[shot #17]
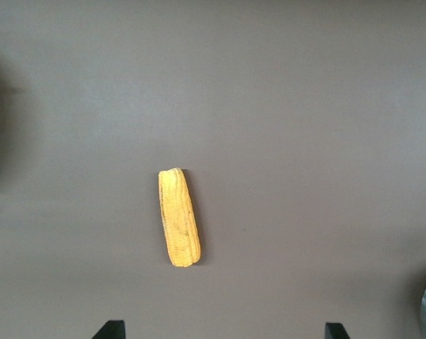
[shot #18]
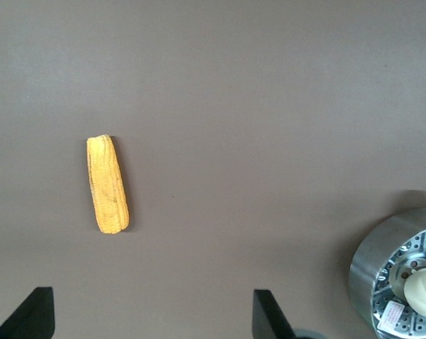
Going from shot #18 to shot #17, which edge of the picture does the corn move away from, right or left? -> left
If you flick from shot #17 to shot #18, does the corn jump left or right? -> left
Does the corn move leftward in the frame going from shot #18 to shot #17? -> no
